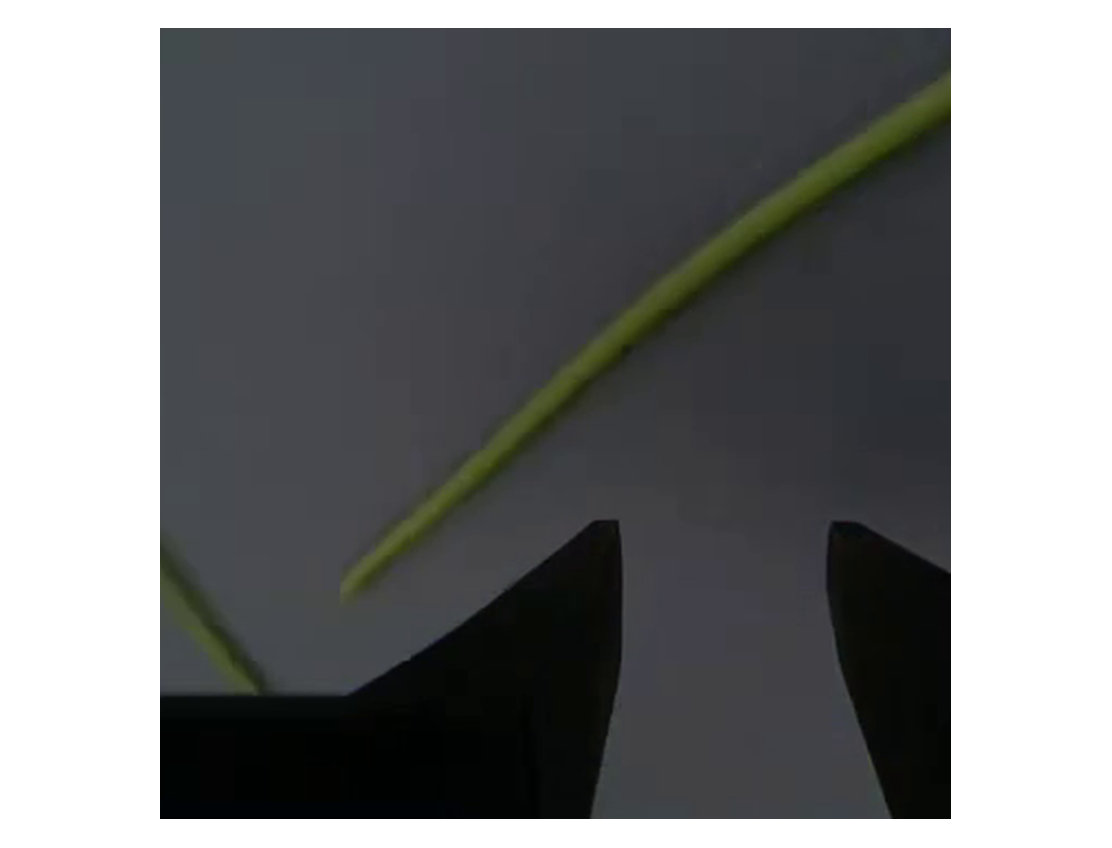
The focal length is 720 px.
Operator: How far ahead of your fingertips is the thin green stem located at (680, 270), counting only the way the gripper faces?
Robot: 18 millimetres from the fingertips.
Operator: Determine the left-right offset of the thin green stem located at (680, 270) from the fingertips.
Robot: About 8 millimetres left.
